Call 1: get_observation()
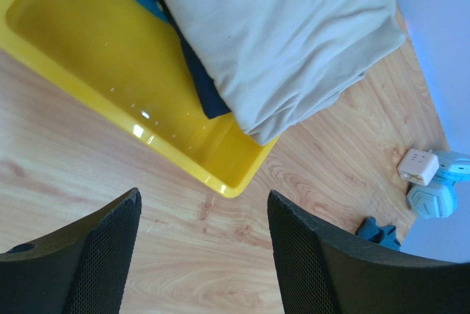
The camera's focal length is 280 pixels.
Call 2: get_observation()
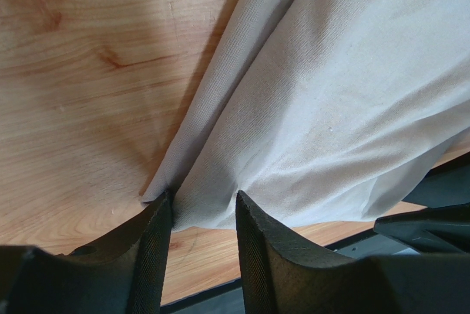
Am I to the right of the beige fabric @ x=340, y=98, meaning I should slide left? No.
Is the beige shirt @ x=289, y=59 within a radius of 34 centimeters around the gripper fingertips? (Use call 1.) Yes.
